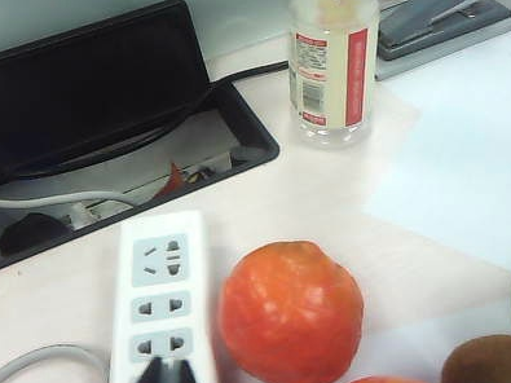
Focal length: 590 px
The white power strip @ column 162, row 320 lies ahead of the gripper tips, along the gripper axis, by 170 mm.
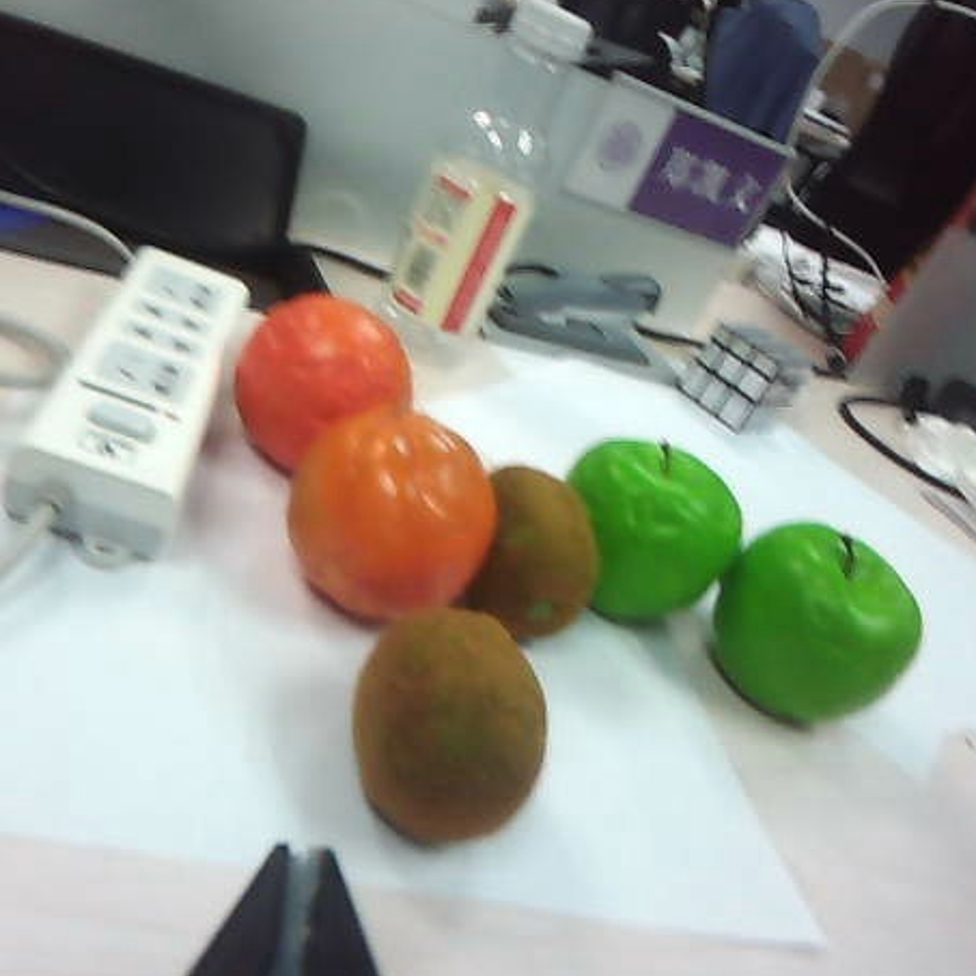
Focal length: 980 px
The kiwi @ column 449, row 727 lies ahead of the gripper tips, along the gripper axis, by 137 mm.
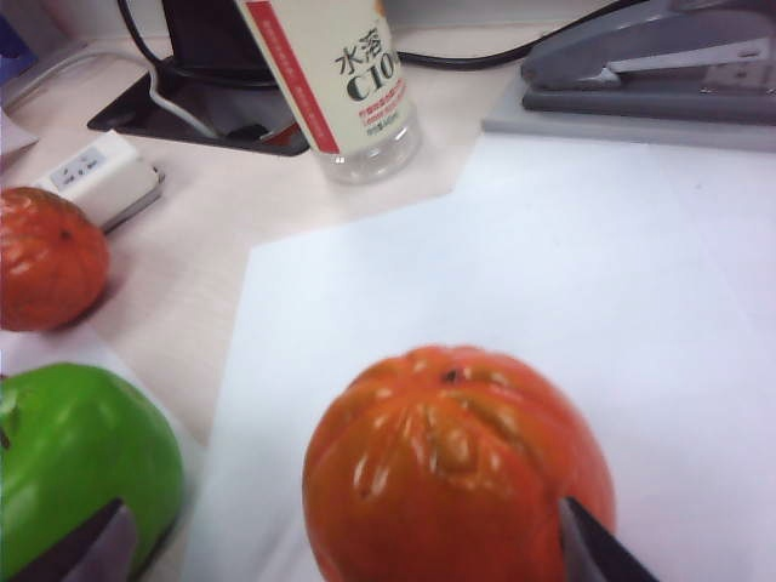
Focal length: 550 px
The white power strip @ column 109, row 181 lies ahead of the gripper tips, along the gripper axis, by 265 mm.
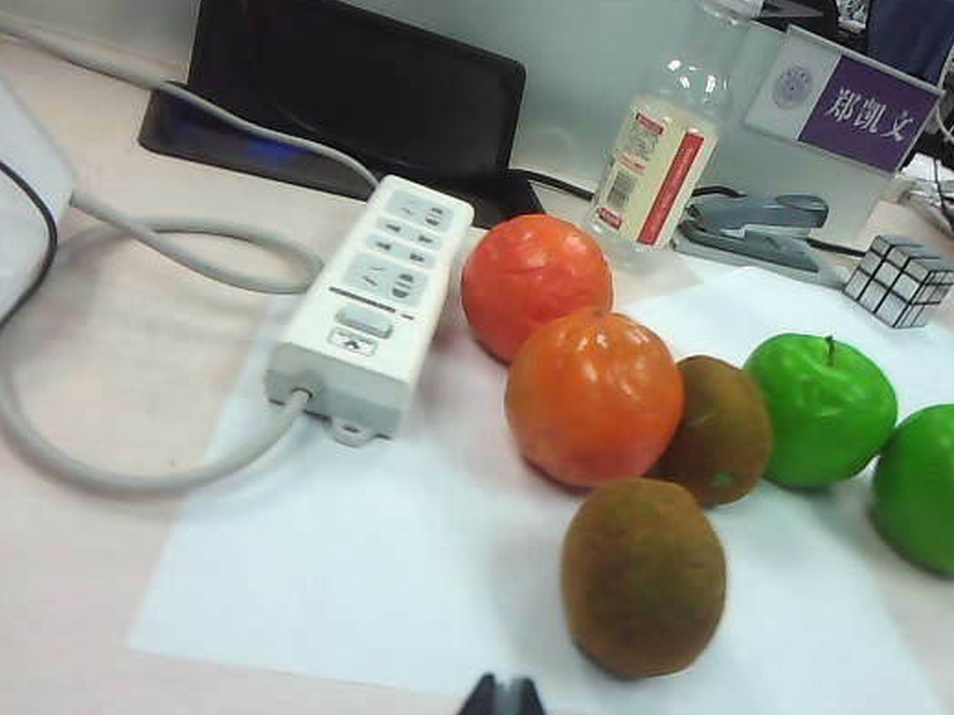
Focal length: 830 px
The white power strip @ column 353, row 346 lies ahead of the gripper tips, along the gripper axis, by 228 mm.
